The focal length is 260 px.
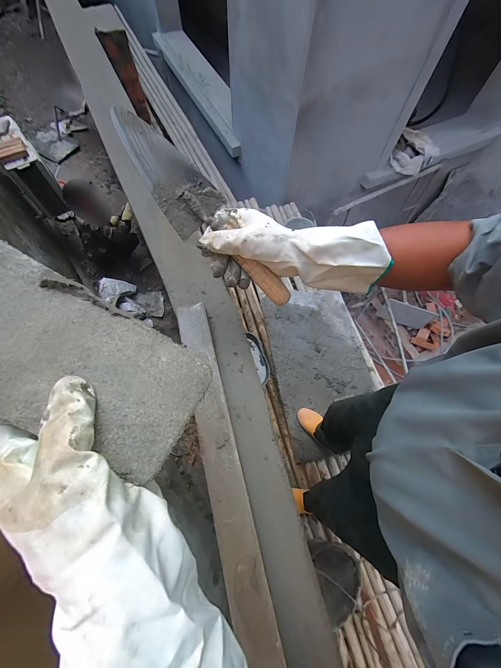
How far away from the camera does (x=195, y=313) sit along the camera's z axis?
458 mm

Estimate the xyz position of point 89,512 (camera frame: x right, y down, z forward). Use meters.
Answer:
(-0.090, 0.099, 0.145)

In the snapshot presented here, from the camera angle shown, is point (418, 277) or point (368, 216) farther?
point (368, 216)

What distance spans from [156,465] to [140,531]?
0.127 ft

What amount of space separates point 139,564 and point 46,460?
0.261ft

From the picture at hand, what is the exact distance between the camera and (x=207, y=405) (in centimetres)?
39.8

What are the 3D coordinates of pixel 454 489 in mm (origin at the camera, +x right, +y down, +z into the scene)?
(176, 134, 225)

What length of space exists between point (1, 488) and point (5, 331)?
0.331 feet

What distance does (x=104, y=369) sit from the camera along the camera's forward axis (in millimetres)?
197

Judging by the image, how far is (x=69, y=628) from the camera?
0.447ft

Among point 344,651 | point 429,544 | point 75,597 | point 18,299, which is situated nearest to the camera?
point 75,597

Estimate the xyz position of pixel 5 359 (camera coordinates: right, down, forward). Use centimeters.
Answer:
(-16.8, 1.7, 17.8)

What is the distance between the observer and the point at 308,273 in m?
0.35

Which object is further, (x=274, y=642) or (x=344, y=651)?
(x=344, y=651)

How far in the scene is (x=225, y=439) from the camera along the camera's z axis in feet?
1.25

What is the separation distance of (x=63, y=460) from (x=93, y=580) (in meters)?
0.07

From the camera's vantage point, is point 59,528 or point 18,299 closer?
point 59,528

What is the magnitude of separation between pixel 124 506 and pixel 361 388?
141.0 cm

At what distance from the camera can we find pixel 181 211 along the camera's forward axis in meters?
0.37

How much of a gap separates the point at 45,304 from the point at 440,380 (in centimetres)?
39.1

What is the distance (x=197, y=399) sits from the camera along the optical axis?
21.4 cm

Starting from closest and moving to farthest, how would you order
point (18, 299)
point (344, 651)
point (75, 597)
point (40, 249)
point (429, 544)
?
point (75, 597), point (18, 299), point (429, 544), point (344, 651), point (40, 249)

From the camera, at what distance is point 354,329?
1.52m
